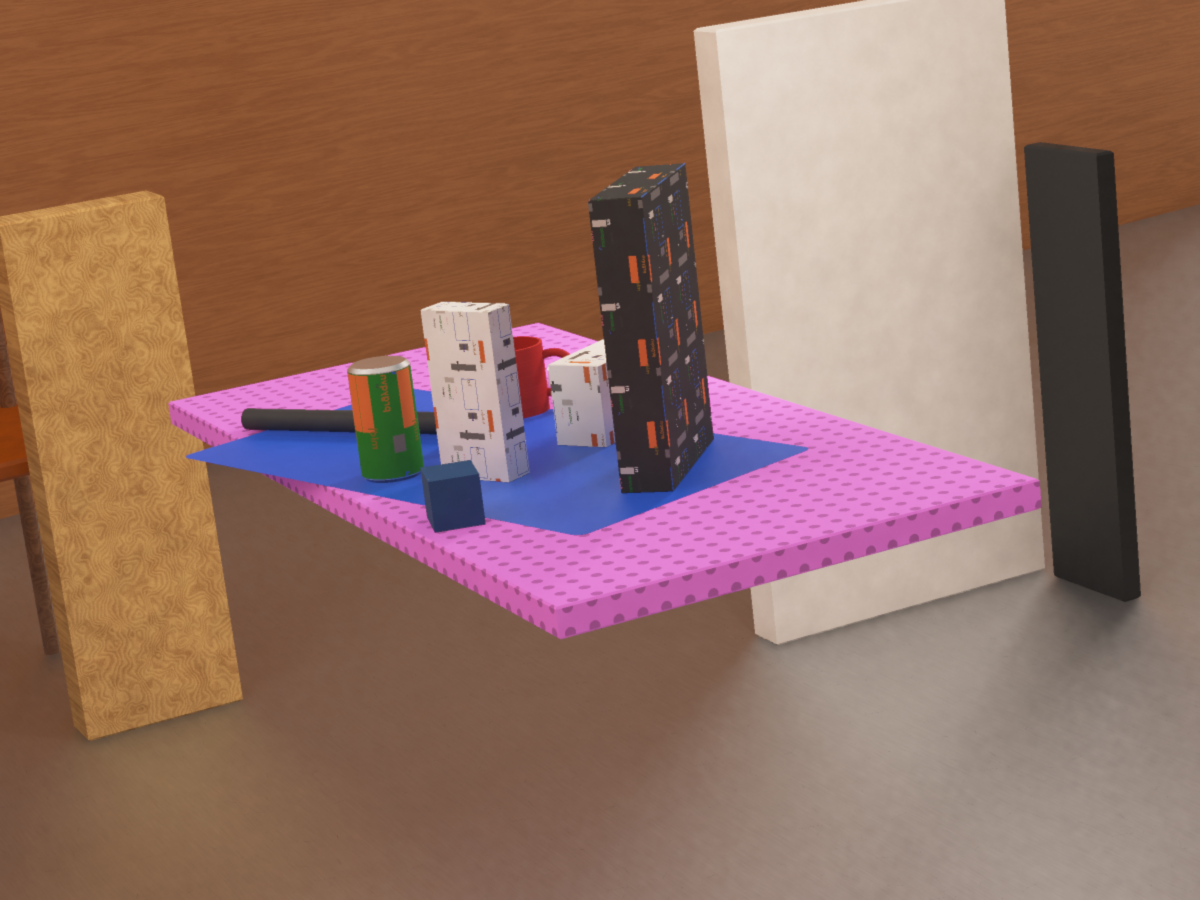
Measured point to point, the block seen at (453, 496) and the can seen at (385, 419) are 0.21 m apart.
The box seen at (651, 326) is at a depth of 2.46 m.
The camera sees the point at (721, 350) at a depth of 6.37 m.
